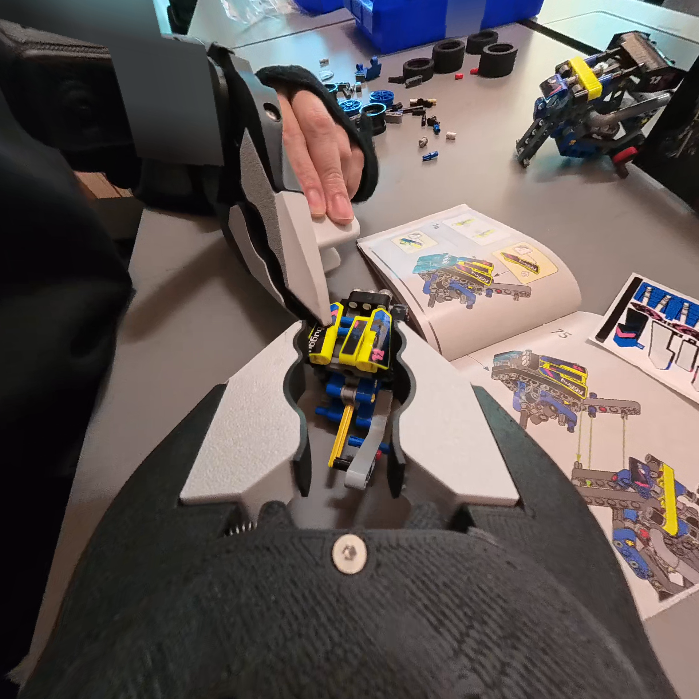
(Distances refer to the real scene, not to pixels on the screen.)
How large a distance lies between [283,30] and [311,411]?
84.5 centimetres

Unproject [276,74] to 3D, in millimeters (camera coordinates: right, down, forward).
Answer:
(-40, -149, 159)

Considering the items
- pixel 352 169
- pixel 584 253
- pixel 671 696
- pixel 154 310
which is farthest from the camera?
pixel 154 310

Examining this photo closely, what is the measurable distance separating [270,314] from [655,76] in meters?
0.32

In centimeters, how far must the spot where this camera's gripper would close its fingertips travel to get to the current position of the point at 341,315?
1.0

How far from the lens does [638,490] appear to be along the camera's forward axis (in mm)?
133

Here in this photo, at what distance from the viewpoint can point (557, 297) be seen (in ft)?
0.60

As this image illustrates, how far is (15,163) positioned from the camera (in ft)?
0.57

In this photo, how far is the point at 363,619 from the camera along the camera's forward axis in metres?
0.04

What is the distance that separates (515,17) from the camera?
472 mm

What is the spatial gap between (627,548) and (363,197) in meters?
0.24

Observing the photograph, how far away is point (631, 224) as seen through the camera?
0.738 ft

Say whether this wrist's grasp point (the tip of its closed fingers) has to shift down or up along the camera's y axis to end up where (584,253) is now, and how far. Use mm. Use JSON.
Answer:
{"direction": "up", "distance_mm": 57}

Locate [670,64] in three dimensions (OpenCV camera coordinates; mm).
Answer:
(224, -199, 205)

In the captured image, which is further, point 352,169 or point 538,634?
point 352,169

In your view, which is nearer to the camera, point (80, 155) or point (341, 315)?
point (341, 315)

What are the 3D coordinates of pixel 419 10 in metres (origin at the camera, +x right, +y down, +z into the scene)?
(0.105, -0.506, 0.438)

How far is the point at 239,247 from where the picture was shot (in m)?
0.19

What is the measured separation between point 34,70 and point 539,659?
0.767ft

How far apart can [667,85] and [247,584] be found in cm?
36.8

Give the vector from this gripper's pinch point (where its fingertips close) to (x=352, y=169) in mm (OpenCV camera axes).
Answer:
(2, -100, 34)

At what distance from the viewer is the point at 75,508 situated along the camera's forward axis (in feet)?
0.54

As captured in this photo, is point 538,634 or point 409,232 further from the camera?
point 409,232

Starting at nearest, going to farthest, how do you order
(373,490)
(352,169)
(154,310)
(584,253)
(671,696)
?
(671,696) < (373,490) < (352,169) < (584,253) < (154,310)

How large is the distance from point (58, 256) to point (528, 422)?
308 millimetres

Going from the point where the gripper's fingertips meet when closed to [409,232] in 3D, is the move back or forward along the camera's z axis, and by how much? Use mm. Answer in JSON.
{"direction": "forward", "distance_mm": 93}

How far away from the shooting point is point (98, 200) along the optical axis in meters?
0.40
